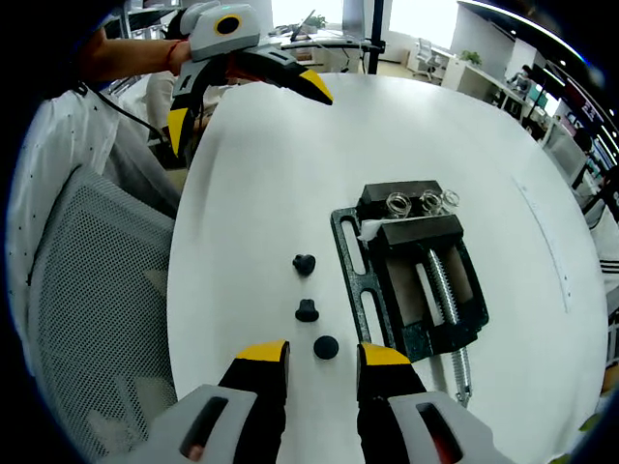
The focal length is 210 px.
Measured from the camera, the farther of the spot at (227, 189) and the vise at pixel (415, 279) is the spot at (227, 189).
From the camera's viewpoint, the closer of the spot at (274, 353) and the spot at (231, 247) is the spot at (274, 353).
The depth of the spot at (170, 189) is 0.307 metres.
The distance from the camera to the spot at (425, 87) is 0.434 metres.
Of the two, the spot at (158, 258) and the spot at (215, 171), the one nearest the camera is the spot at (158, 258).
